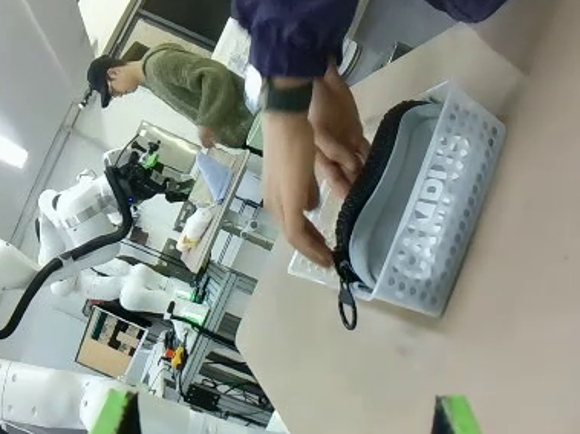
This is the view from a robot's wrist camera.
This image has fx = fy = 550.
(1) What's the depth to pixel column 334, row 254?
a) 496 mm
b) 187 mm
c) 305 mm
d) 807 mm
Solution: a
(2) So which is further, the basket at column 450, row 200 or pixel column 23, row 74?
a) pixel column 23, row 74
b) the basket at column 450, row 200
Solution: a
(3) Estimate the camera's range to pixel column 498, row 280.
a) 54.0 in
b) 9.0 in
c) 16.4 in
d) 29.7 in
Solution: c
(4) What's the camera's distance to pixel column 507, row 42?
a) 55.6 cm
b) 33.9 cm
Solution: a
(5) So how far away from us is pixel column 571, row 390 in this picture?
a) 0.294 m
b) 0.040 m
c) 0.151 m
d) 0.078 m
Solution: a
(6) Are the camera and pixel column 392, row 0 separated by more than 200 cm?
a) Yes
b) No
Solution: a
